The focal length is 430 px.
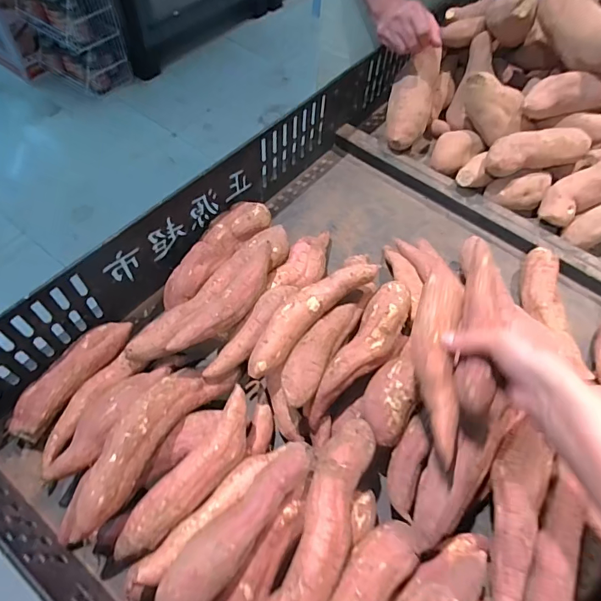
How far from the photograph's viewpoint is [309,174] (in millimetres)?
812

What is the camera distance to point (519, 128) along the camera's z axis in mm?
779

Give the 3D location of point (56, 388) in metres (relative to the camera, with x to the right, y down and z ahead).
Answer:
(-0.302, 0.108, 0.533)

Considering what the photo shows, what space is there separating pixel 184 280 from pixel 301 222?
0.239m

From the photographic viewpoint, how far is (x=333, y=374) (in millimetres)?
515

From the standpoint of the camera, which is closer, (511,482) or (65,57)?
(511,482)

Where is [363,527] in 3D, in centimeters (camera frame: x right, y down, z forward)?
(6.8, 24.5, 46.5)

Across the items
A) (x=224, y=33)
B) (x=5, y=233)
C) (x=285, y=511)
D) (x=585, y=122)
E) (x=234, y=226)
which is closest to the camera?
(x=285, y=511)

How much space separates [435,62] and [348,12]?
310mm

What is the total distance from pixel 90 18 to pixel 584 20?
6.015ft

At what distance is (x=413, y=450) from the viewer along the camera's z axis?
0.500 metres

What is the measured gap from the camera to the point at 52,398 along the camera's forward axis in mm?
529

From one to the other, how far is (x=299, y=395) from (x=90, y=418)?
0.826ft

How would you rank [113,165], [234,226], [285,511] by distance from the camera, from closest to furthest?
[285,511], [234,226], [113,165]

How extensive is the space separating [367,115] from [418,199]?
239 mm

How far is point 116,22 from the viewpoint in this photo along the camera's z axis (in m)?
1.871

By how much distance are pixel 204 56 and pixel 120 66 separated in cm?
43.5

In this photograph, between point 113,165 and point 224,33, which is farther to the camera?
point 224,33

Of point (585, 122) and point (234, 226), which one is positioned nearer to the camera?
point (234, 226)

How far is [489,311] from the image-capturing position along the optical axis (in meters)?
0.437

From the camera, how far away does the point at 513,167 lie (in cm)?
72.6

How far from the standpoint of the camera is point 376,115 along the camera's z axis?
91.8 centimetres

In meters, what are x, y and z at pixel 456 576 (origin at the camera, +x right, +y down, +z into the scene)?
(0.152, 0.270, 0.421)
